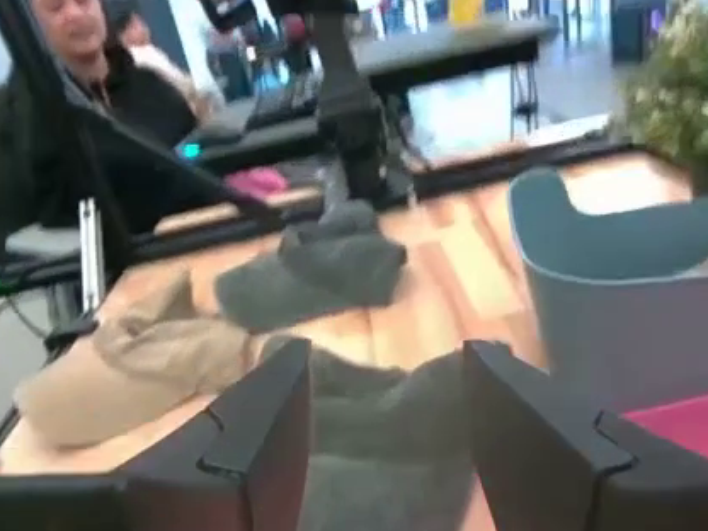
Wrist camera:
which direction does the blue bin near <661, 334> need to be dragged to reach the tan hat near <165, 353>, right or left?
left

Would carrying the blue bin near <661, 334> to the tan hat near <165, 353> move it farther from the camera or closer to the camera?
farther

